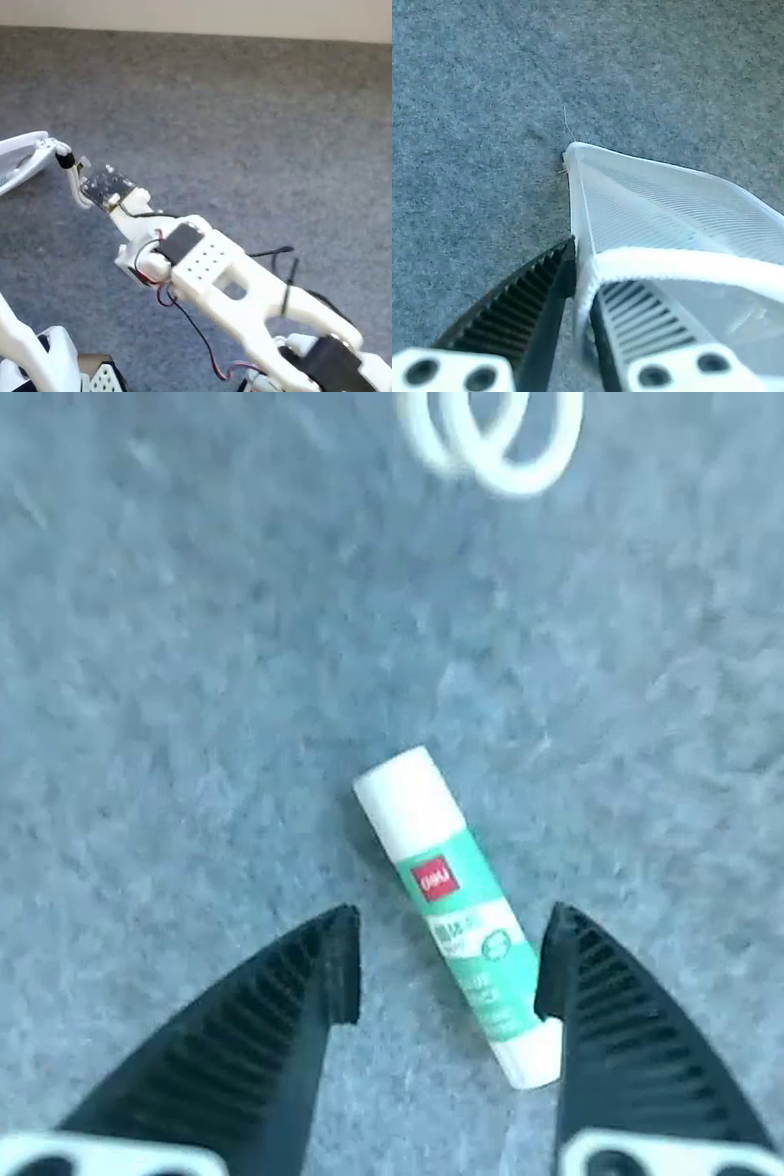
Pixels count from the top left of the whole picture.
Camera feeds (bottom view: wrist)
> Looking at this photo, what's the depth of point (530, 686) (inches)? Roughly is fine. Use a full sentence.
In this image, the depth of point (530, 686) is roughly 7 in.
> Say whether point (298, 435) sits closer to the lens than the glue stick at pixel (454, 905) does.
no
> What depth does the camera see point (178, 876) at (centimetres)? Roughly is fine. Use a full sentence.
From the lens, point (178, 876) is about 19 cm away.
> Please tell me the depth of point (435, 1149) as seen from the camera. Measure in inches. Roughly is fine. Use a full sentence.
Point (435, 1149) appears at a camera distance of 7 in.
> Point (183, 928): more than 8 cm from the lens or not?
yes
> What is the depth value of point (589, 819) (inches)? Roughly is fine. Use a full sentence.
The range from the camera to point (589, 819) is 7 in.
